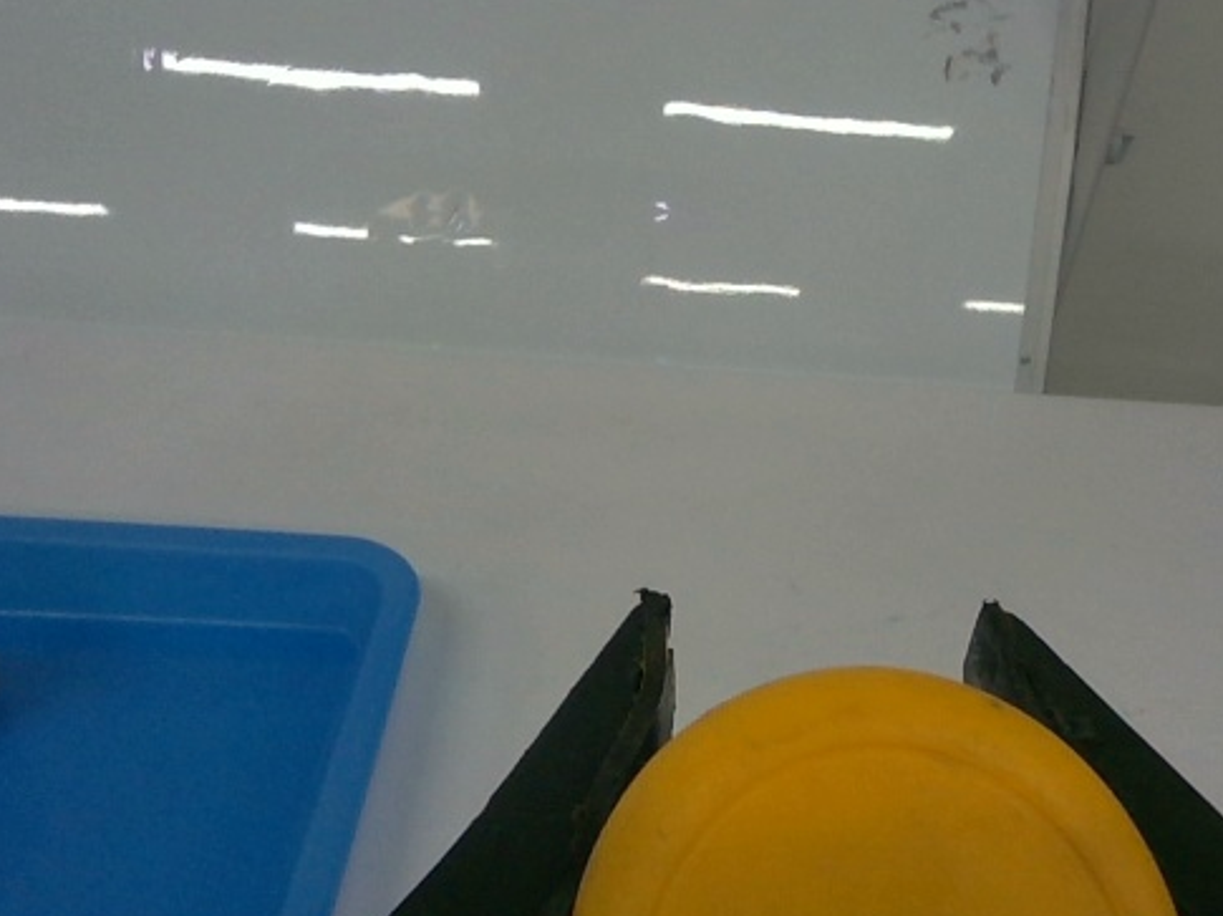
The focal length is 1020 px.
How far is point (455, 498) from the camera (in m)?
0.474
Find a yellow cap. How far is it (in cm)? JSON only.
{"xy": [858, 828], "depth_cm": 6.3}
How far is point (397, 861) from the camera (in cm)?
31.8
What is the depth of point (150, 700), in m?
0.356
